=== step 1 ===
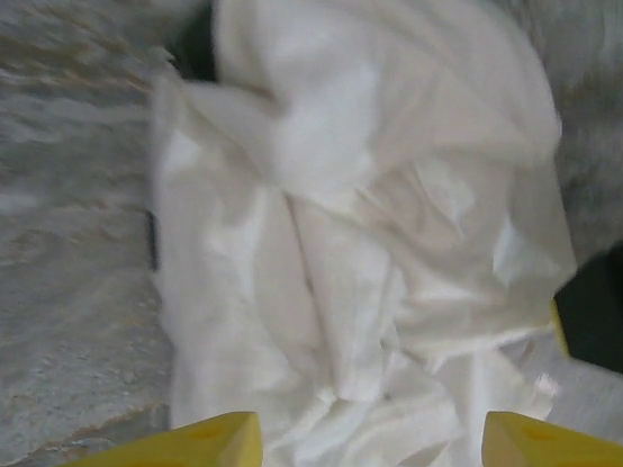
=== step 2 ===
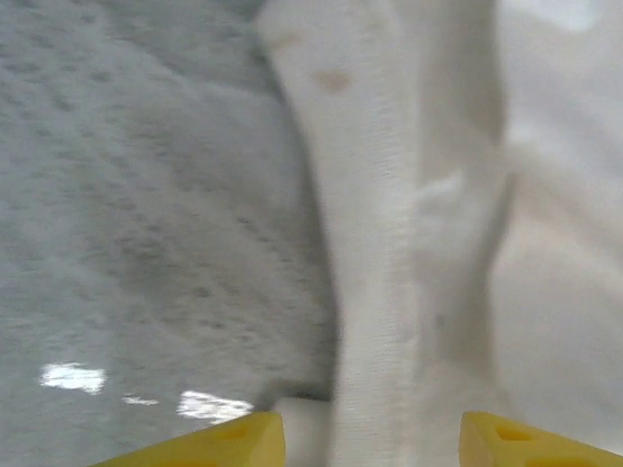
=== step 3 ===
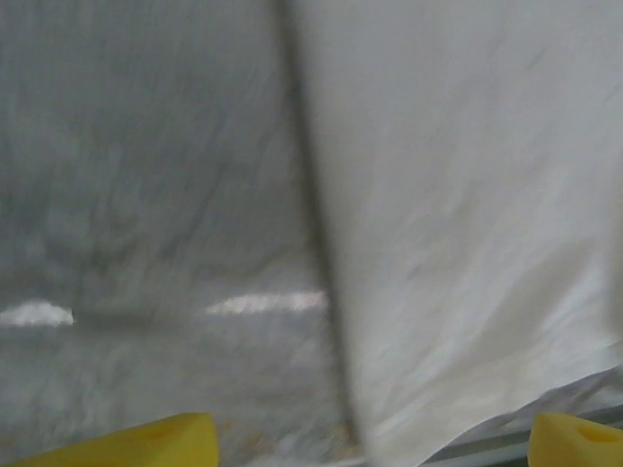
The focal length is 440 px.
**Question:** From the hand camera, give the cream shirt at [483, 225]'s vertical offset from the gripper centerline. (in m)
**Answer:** up by 0.021

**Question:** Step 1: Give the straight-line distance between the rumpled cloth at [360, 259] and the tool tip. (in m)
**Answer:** 0.134

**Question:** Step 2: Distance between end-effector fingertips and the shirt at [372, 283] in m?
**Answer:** 0.048

